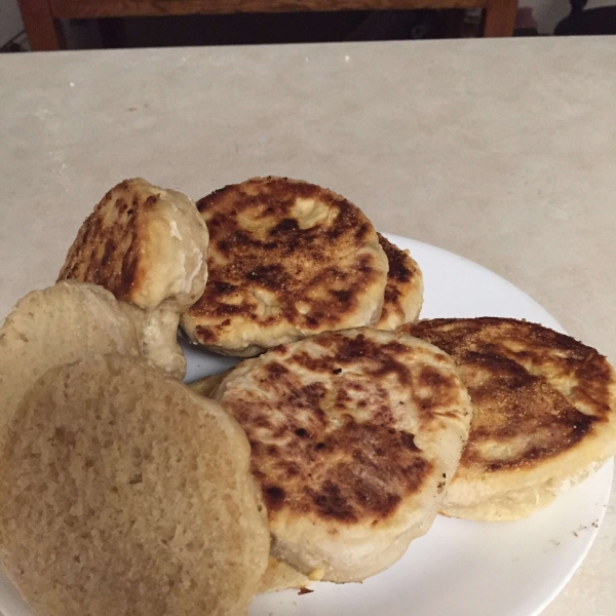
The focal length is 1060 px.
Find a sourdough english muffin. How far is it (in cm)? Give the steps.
Pixel: (349, 445)
Endpoints: (339, 580), (359, 330)
Span in the image = sqrt((359 - 339)**2 + (580 - 330)**2) = 251 px
Physical span ~ 8.3 cm
Depth = focal length * physical span / span in the image = 1060 * 8.3 / 251 = 35.1 cm
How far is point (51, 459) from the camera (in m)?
0.33
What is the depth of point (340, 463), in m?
0.34
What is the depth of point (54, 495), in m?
0.33
